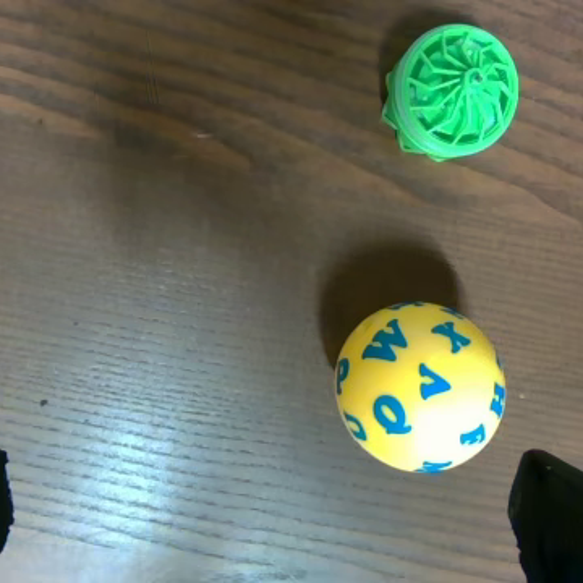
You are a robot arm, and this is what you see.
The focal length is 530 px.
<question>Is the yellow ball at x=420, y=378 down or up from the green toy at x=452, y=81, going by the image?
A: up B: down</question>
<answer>B</answer>
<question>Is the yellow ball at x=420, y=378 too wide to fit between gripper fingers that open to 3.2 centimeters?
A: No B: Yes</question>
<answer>B</answer>
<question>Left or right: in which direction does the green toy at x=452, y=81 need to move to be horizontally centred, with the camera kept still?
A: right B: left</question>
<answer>B</answer>
